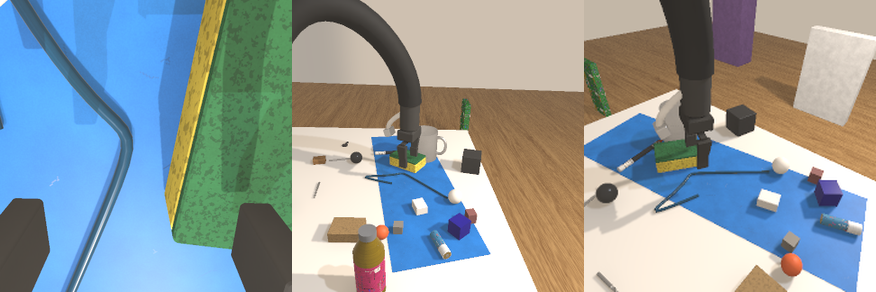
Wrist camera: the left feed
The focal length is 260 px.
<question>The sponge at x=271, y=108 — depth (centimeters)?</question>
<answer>9.0 centimeters</answer>
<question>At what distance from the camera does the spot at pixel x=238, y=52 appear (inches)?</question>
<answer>3.3 inches</answer>
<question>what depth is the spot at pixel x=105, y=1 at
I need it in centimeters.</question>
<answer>10.9 centimeters</answer>
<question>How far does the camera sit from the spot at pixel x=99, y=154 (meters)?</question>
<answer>0.134 meters</answer>
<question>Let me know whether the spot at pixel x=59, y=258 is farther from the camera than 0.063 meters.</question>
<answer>yes</answer>
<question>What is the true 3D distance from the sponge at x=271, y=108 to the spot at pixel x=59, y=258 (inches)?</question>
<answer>5.7 inches</answer>
